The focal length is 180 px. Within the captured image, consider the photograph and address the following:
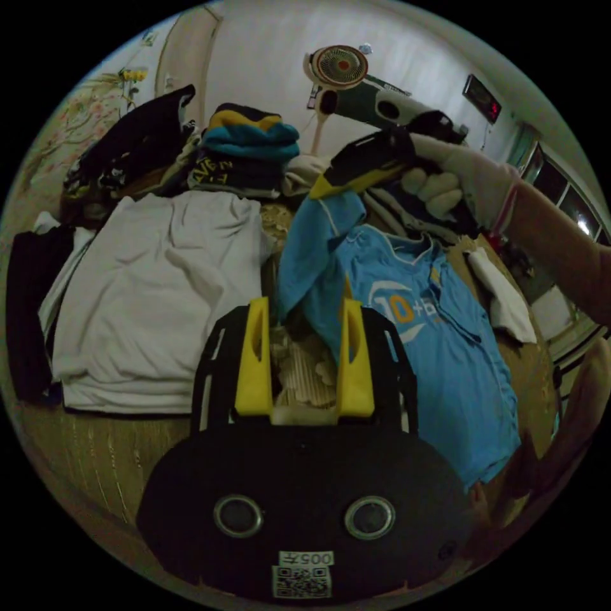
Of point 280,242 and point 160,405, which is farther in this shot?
point 280,242

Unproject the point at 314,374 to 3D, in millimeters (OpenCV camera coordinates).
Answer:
(10, 97, 260)

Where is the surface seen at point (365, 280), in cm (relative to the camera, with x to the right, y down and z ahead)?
(11.9, -6.0, 35.7)

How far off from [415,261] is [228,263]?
43.1 cm

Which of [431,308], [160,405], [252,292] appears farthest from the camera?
[431,308]

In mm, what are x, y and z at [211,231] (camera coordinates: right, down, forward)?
(-158, -127, 252)

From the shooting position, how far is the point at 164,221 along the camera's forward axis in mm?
239

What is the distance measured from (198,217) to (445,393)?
0.564 metres

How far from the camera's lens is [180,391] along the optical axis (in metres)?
0.143

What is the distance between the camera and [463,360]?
0.305 m

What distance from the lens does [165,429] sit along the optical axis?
0.161m

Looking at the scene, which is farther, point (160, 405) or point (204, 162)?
point (204, 162)

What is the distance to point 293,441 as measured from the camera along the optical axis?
1.87 inches

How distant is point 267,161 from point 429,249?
1.582ft

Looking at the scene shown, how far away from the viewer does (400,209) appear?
1.501ft

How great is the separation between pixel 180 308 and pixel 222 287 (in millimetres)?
56

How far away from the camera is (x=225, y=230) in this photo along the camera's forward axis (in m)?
0.269

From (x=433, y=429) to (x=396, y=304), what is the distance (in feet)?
0.840

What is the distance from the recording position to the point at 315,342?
0.934 ft

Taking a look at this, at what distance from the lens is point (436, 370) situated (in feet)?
0.939

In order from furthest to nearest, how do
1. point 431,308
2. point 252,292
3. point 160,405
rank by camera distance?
1. point 431,308
2. point 252,292
3. point 160,405

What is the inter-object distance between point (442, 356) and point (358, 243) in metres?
0.309
